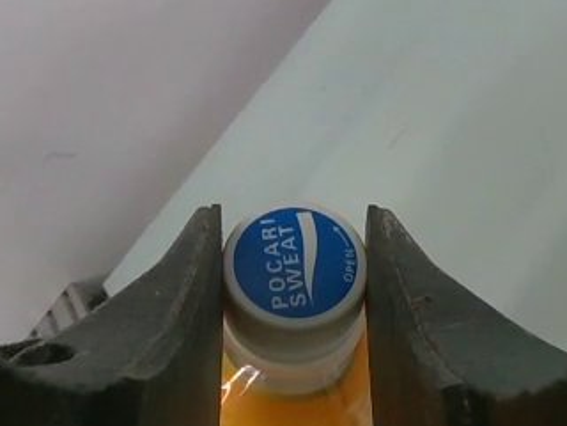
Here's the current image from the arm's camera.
To grasp the dark blue label located at (295, 256), what opening width is needed (millimetres)?
=> approx. 19 mm
Please report the distance between the lens and the bottle located at (280, 309). (Unit: millimetres)
=> approx. 116 mm
